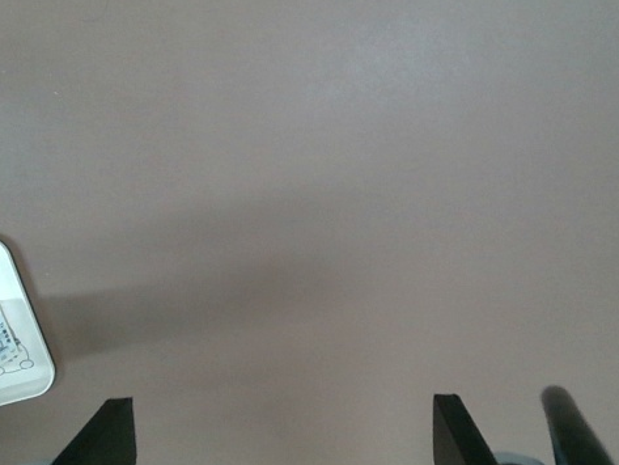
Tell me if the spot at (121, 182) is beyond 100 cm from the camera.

Nope.

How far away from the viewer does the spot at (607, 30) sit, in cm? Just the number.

56.3

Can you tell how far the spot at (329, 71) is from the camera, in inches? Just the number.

22.8

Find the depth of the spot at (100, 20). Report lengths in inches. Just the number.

22.6

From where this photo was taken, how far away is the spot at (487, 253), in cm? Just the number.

62.1

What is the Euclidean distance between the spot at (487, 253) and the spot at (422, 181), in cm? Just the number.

12.3

